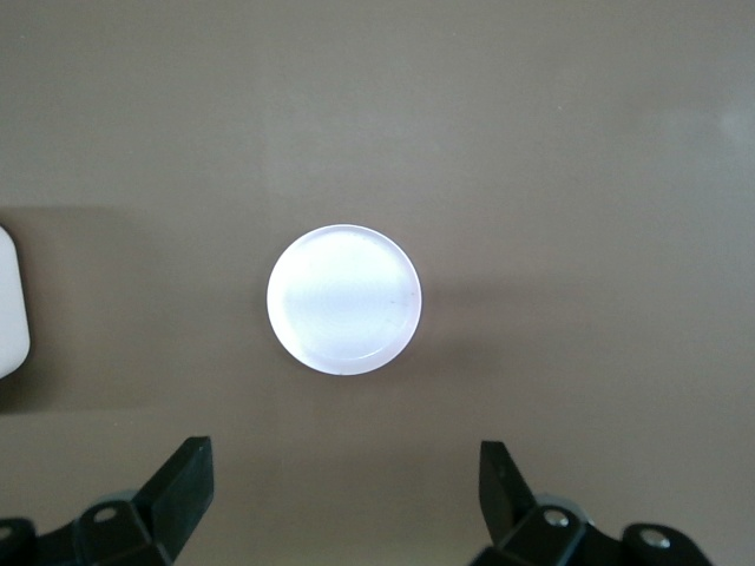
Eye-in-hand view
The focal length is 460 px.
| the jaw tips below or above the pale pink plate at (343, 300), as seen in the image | below |
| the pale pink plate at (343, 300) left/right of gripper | left |
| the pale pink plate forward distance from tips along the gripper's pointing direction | 15.9 inches |
